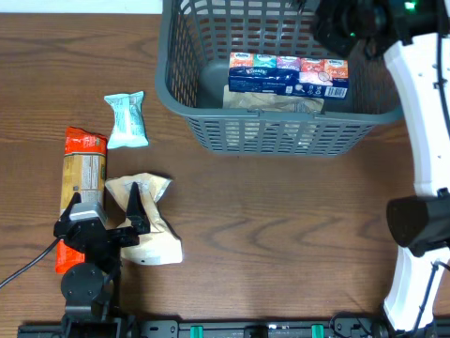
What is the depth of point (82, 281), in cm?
58.2
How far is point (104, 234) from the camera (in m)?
0.677
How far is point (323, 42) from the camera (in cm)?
65.7
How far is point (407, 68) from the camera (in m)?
0.492
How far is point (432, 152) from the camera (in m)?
0.482
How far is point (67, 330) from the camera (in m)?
0.629
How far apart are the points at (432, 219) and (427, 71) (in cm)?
16.6
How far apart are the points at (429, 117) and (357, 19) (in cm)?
19.0
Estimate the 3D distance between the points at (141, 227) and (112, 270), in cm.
8.6
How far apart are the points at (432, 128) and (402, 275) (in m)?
0.247
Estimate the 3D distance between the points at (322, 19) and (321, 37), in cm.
3.6
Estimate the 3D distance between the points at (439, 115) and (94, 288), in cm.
48.7
